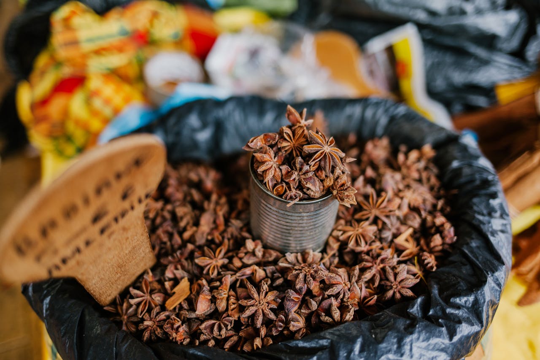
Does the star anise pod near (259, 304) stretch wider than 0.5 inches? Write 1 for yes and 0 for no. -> 1
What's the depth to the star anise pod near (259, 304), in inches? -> 12.8 inches
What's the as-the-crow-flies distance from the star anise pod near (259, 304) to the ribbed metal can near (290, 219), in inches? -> 2.3 inches
